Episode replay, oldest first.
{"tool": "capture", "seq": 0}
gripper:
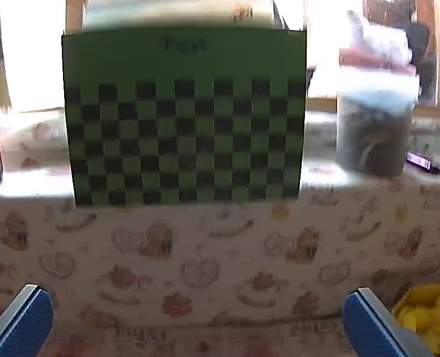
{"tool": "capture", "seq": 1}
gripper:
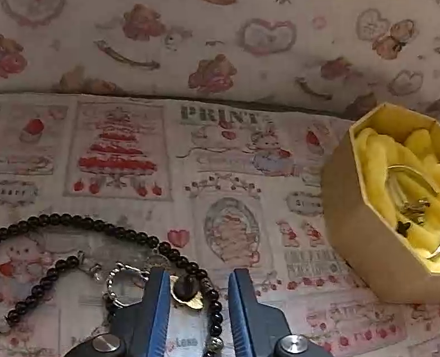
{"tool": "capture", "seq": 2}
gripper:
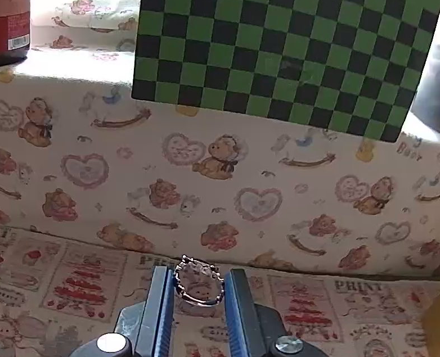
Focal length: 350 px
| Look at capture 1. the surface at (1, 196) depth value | 14.3 cm |
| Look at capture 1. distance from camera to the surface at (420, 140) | 21.6 cm |
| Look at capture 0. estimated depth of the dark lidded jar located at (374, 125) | 30.9 cm |
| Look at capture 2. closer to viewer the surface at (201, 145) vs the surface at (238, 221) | the surface at (201, 145) |
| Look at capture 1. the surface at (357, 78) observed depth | 23.3 cm |
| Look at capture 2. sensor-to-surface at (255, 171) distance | 24.7 cm |
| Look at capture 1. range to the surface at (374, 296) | 16.7 cm |
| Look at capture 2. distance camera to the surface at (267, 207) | 26.4 cm |
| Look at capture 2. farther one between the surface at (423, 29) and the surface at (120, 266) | the surface at (120, 266) |
